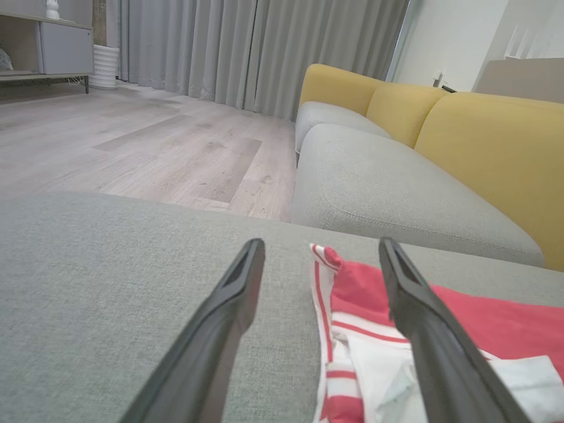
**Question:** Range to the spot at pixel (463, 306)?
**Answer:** Around 24 cm

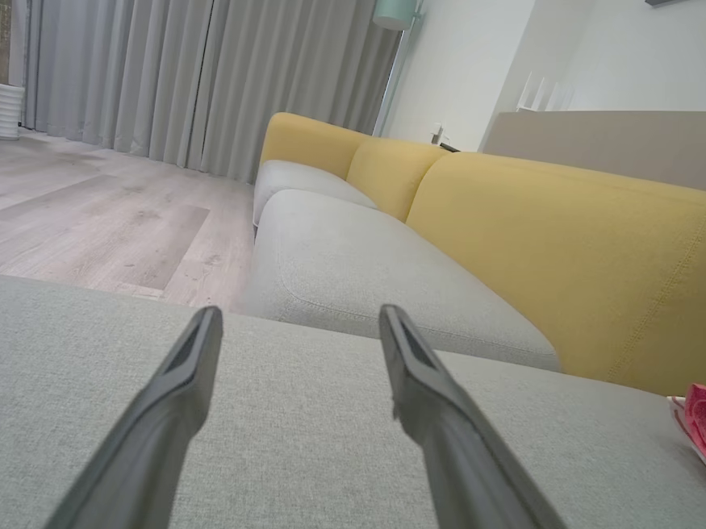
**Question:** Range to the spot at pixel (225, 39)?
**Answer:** Around 313 cm

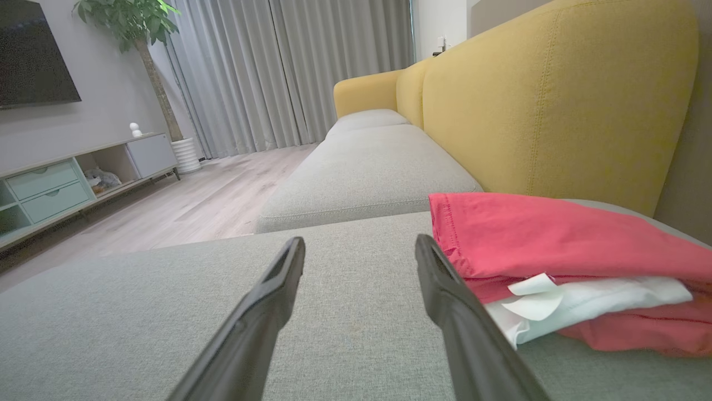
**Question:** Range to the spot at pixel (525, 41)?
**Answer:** Around 50 cm

